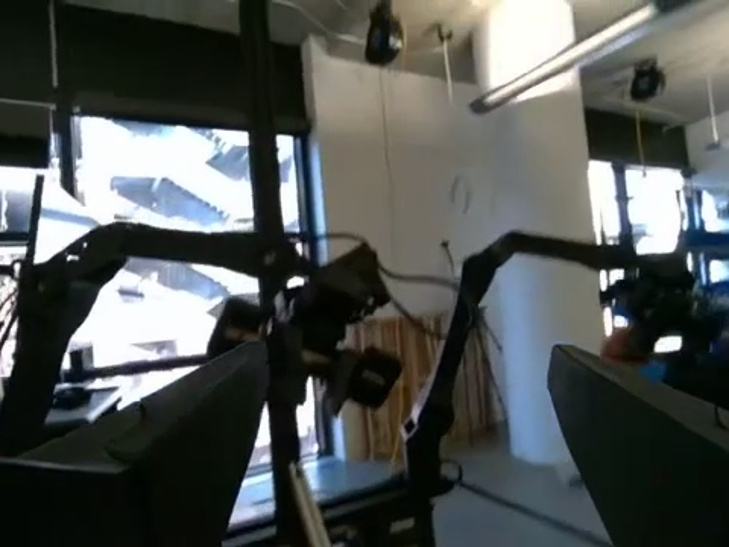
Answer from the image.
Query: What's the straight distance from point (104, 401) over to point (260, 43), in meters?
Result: about 0.883m
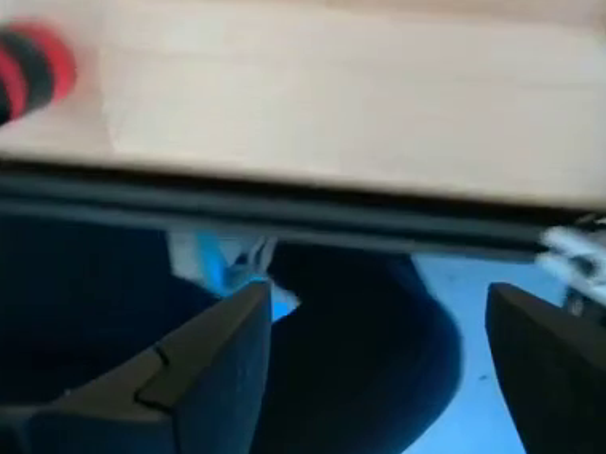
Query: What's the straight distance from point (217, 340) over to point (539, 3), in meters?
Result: about 0.161m
